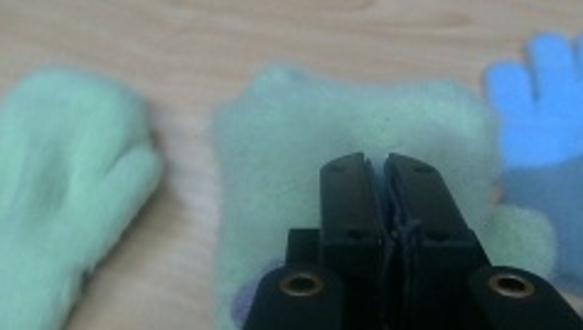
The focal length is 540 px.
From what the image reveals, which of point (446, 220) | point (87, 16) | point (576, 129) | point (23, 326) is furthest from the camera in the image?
point (87, 16)

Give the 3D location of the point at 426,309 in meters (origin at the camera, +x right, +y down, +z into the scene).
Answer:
(0.019, 0.021, 0.075)

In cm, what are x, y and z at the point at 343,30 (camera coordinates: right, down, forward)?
(2.6, -6.6, 26.4)

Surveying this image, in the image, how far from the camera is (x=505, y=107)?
225 mm

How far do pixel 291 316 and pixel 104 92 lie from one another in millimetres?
178

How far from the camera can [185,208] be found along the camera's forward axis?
0.221 m

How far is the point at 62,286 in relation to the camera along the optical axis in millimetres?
189

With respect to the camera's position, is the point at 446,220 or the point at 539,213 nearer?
the point at 446,220

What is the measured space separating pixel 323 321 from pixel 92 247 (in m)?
0.152

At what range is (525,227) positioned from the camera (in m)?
0.166

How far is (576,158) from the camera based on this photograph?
0.203 meters

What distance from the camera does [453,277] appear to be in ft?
0.242

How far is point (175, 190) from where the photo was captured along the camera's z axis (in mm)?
225

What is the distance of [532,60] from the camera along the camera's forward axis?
0.237 m

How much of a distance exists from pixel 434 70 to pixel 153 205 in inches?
5.47

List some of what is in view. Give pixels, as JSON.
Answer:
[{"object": "pale green mitten", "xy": [355, 141]}]

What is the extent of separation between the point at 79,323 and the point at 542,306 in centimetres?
17.9

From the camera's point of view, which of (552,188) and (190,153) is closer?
(552,188)
